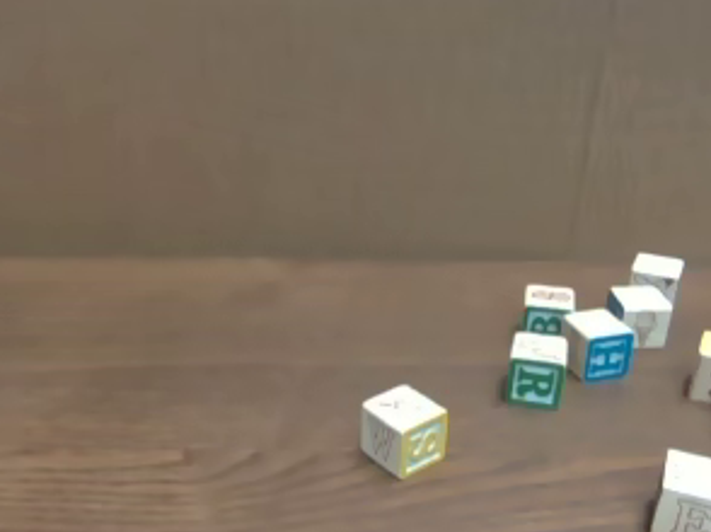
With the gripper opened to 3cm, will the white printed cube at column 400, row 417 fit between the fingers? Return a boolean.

False

